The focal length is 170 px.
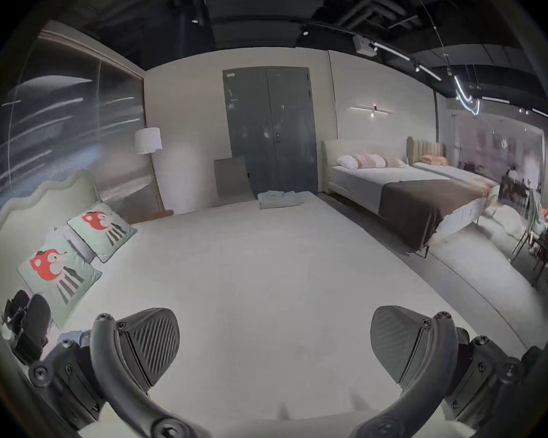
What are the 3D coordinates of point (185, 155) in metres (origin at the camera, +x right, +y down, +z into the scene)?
(-1.409, -1.010, 2.452)

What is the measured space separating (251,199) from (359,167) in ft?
5.948

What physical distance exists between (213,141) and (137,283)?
8.090ft

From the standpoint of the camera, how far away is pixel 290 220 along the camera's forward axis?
3.178ft

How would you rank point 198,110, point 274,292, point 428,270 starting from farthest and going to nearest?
point 198,110
point 428,270
point 274,292

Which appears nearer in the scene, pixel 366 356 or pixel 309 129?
pixel 366 356

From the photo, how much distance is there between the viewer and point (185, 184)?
260.2 cm

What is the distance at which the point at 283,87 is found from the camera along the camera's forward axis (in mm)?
2358

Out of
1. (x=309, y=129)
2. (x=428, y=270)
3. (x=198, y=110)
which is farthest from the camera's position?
(x=309, y=129)

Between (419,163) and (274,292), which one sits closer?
(274,292)

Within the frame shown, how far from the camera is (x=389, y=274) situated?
0.497 meters

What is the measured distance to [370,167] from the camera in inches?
97.45

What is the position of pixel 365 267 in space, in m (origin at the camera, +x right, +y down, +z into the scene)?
(0.324, 0.173, 0.550)

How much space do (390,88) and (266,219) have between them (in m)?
4.148

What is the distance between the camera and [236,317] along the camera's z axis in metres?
0.429

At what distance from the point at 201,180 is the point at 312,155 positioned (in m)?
1.937

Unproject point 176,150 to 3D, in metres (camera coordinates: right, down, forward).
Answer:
(-1.547, -1.099, 2.384)

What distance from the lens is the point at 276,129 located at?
8.618 feet

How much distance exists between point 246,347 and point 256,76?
321.8 cm

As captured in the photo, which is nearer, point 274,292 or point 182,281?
point 274,292

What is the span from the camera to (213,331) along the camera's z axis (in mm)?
387

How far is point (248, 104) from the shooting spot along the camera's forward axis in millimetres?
2381

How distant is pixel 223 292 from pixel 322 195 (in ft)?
9.334
